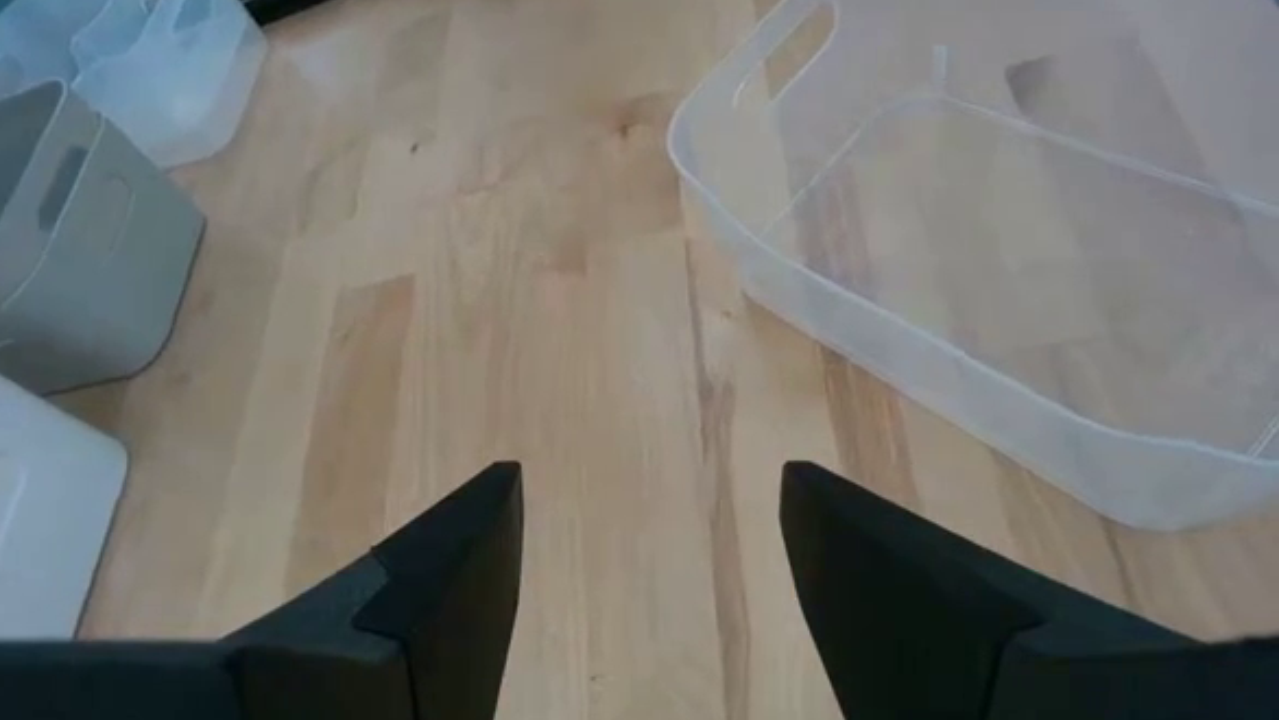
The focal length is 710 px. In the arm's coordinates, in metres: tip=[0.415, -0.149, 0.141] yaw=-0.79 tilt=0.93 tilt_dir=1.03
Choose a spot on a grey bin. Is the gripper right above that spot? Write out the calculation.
Grey bin: pixel (44, 236)
Spot straight below the gripper: (760, 658)
Gap right in the image ≈ -0.314 m
Gap up in the image ≈ 0.197 m
Image right, in the arm's axes = (cos(yaw), sin(yaw)) = (cos(-0.79), sin(-0.79)) = (0.704, -0.710)
Image up, in the arm's axes = (-sin(yaw), cos(yaw)) = (0.710, 0.704)
Move = gap right × image right + gap up × image up = -0.314 × (0.704, -0.710) + 0.197 × (0.710, 0.704) = (-0.081, 0.362) m
New position = tip + move = (0.415, -0.149) + (-0.081, 0.362) = (0.334, 0.213) m
Length of the move = √((-0.081)² + 0.362²) = 0.371 m
Lined up (within 0.02 m)? 0.371 ≥ 0.02, so no
